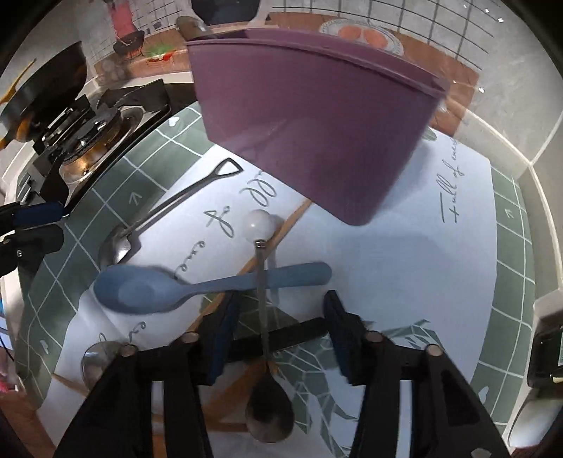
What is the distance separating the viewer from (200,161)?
18.5 cm

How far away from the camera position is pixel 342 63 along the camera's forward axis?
6.7 centimetres

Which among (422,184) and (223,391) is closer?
(223,391)

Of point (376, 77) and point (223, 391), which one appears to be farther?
point (223, 391)

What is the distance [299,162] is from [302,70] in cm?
6.5

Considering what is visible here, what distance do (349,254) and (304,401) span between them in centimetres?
9.9

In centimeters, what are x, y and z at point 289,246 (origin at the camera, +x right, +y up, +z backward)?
(0.5, -0.5, -14.5)

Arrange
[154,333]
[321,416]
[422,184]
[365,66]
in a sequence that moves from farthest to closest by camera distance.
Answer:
1. [422,184]
2. [154,333]
3. [321,416]
4. [365,66]

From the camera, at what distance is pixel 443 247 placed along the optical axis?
14.0cm

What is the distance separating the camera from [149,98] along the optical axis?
0.661 ft

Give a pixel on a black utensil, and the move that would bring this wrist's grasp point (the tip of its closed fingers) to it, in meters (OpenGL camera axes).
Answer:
(282,338), offset (0.000, -0.021, 0.012)

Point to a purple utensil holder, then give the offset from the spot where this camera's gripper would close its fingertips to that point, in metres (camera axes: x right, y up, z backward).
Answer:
(317, 116), offset (0.018, 0.101, 0.029)

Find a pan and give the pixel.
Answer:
[42,95]

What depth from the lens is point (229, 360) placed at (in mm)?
110

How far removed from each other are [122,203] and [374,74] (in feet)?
0.689

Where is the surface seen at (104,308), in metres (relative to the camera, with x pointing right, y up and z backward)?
(-0.135, -0.053, -0.119)

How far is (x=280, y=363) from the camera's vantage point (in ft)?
0.363

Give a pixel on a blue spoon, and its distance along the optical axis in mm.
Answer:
(197,287), 130 mm

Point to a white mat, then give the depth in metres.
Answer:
(405, 268), 0.135 metres

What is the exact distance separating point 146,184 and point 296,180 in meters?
0.138

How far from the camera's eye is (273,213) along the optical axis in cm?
15.7

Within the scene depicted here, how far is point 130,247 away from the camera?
0.474ft
